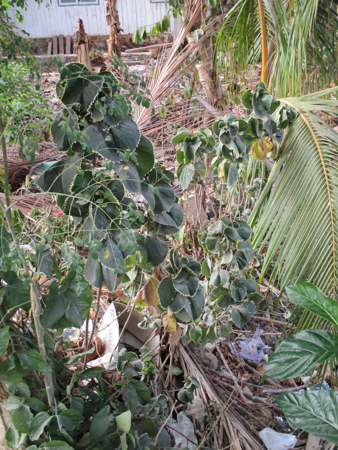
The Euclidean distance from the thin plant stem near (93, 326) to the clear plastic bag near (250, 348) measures 1.45m.
